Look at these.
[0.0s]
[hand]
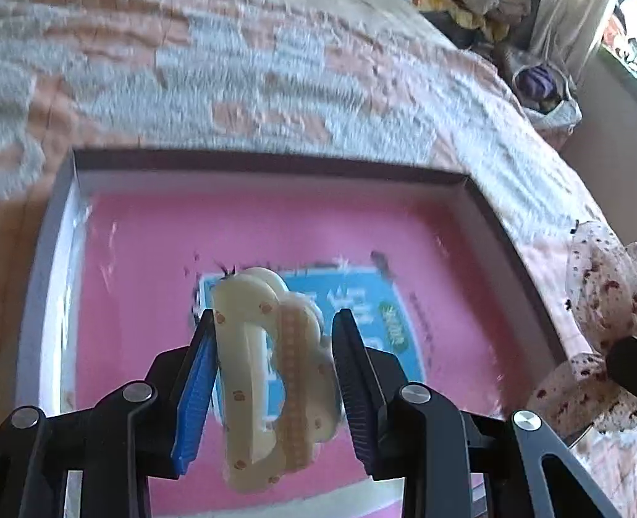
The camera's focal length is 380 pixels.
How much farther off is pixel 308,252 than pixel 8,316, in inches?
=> ~3.7 inches
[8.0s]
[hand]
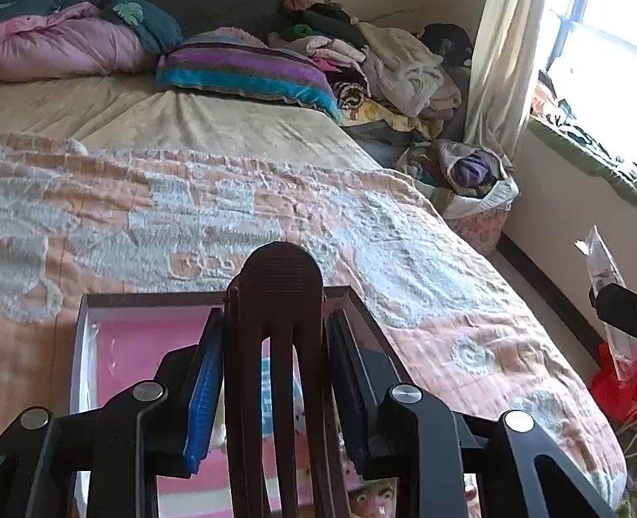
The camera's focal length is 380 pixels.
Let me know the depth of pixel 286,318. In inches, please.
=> ~4.1 inches
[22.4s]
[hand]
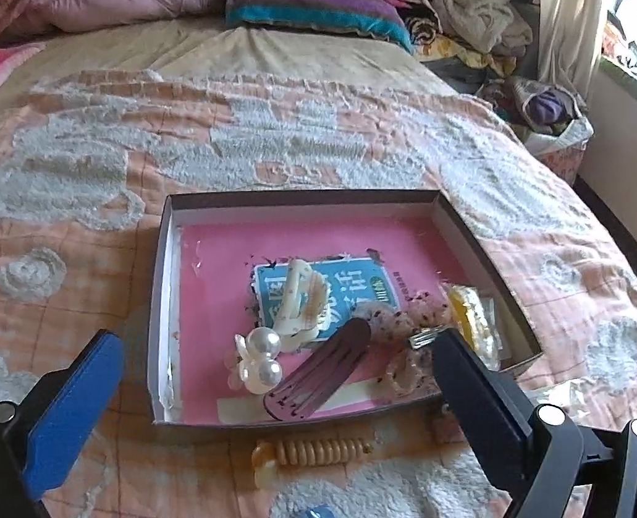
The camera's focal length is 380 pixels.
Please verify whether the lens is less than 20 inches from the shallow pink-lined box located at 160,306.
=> yep
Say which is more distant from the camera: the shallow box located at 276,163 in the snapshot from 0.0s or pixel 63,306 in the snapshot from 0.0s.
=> the shallow box located at 276,163 in the snapshot from 0.0s
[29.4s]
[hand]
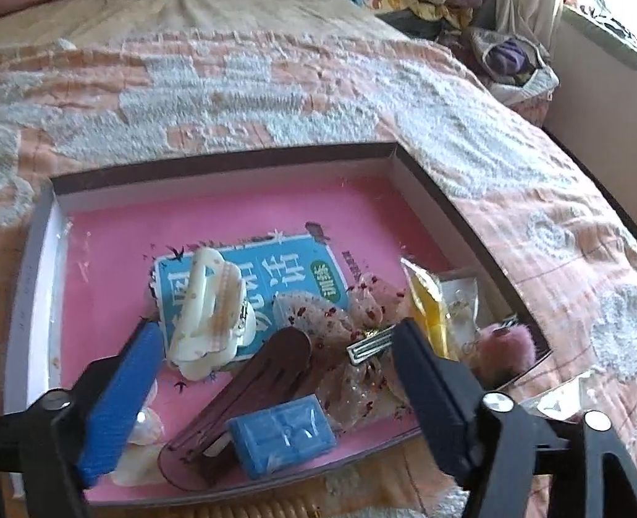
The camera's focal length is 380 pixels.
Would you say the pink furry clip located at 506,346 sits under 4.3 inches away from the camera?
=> nope
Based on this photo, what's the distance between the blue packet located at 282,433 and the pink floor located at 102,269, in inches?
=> ~6.5 inches
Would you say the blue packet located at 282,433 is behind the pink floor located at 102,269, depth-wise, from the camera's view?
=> nope
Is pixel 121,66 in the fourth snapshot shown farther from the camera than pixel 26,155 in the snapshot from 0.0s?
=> yep
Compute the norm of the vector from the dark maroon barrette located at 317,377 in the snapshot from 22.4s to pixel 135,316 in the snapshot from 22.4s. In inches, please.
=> ~6.0 inches
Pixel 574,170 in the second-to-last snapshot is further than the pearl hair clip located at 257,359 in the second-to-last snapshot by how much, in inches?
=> ~45.0 inches
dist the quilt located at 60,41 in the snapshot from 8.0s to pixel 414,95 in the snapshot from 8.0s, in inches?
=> ~58.3 inches
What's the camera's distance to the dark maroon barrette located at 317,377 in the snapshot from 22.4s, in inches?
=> ~10.6 inches
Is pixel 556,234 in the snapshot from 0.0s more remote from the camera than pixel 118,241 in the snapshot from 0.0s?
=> yep
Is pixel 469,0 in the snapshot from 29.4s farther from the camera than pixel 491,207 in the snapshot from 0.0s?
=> yep
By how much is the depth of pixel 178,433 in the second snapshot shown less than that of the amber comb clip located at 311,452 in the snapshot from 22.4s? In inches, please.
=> 6.1 inches
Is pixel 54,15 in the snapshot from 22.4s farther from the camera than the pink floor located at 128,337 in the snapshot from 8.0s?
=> yep
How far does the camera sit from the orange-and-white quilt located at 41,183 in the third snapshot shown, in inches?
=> ~14.4 inches
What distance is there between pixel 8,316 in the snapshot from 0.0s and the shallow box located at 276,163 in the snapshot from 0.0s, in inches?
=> ~7.3 inches
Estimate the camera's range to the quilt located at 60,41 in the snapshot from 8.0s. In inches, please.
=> ~32.6 inches
